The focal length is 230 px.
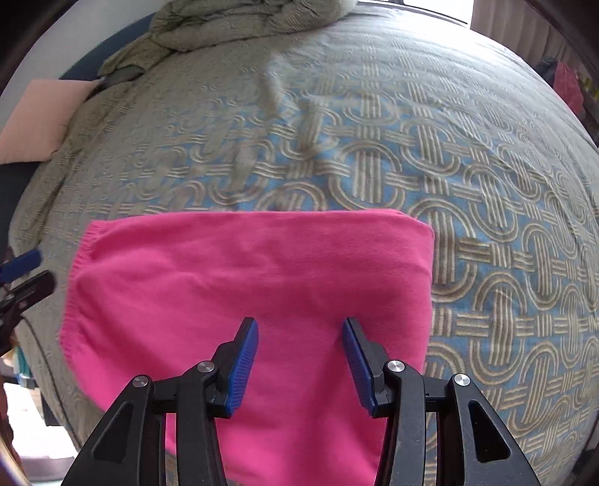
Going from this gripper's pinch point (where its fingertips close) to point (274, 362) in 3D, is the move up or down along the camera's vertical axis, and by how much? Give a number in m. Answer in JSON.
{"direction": "down", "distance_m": 0.024}

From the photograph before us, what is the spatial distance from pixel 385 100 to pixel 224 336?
309 mm

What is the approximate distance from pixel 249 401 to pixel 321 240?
0.110 m

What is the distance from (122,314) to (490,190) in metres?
0.348

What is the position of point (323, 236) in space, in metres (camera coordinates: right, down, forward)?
(0.015, -0.016, 0.145)

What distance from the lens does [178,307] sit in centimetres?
14.2

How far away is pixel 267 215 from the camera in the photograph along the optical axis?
159 millimetres

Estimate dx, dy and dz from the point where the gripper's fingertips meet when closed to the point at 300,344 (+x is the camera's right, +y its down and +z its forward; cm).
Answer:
(-0.1, 1.2, 0.1)

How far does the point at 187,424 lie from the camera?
0.048m

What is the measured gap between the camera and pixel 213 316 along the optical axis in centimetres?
13.9

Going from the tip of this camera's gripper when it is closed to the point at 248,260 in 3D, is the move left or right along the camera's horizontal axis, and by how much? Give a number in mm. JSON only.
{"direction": "left", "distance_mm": 35}

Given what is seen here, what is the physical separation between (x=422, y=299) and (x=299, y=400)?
0.093 m

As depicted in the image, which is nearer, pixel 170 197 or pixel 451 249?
pixel 451 249

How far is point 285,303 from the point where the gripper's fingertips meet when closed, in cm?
1.7

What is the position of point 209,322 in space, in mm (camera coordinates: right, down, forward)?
(-59, 39, 138)

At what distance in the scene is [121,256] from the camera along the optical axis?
15.7cm

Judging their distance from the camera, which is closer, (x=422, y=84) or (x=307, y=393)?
(x=307, y=393)

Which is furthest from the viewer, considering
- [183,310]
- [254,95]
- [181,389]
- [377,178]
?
[254,95]

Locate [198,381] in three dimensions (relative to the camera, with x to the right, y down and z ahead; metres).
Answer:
(-0.035, 0.042, 0.068)

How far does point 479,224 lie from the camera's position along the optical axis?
156mm

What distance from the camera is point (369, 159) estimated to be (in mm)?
198

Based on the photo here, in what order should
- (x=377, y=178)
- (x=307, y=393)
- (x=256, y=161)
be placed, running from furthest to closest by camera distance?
(x=256, y=161) → (x=377, y=178) → (x=307, y=393)

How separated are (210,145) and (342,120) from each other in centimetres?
16.6

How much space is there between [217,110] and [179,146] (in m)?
0.085

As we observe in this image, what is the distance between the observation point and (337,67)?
0.905 feet

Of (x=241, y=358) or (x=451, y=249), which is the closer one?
(x=241, y=358)

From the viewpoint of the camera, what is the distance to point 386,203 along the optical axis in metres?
0.177
